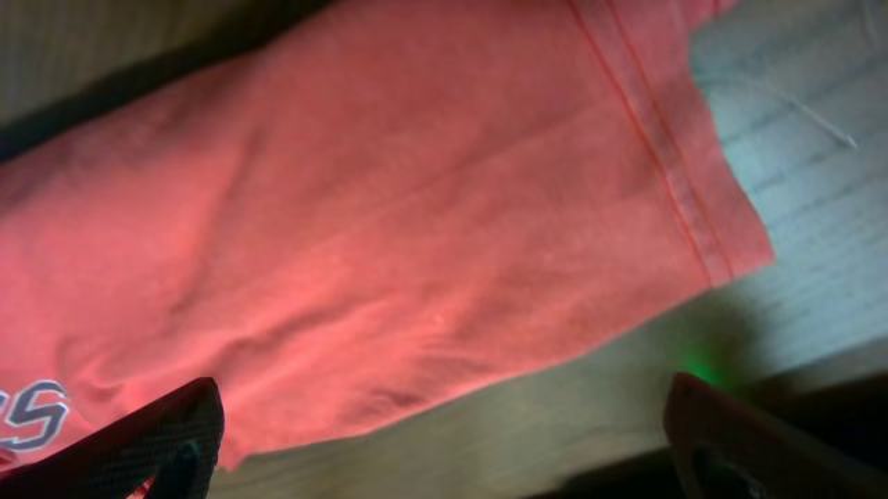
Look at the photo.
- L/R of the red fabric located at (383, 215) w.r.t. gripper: left
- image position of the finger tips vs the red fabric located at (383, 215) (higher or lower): lower
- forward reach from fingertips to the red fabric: 0.060 m
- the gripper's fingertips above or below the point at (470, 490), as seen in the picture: above
